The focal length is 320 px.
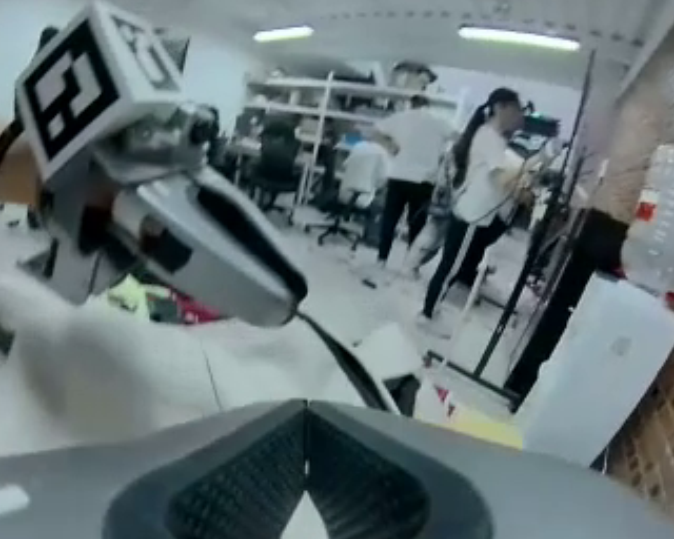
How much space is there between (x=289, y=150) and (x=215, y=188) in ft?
12.900

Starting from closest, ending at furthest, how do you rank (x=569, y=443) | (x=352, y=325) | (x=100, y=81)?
(x=100, y=81) → (x=569, y=443) → (x=352, y=325)

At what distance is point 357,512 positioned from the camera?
84 mm

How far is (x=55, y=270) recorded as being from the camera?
5.48 inches

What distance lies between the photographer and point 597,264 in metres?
1.262

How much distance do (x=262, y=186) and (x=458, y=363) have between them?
2.902 metres

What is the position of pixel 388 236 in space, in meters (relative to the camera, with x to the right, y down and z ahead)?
(0.492, -0.307, 2.983)

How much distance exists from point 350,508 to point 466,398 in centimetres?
169.6

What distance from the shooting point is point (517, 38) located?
96.59 inches

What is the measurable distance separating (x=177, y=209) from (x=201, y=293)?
0.135 feet

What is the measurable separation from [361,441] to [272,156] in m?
4.009

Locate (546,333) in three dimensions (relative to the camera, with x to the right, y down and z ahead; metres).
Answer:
(1.047, 0.331, 1.448)

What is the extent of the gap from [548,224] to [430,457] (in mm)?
1511

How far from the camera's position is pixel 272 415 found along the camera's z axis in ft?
0.309

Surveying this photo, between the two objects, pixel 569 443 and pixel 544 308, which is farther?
pixel 544 308

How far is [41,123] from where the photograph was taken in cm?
10.2

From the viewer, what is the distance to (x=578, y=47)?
2165mm

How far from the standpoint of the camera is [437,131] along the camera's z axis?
8.199ft

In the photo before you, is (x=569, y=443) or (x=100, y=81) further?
(x=569, y=443)

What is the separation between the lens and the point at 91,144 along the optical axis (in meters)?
0.107

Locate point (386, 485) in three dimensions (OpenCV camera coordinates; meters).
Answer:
(0.014, 0.056, 0.075)

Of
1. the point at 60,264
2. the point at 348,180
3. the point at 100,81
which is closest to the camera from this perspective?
the point at 100,81

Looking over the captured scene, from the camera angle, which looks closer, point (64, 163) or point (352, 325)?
point (64, 163)
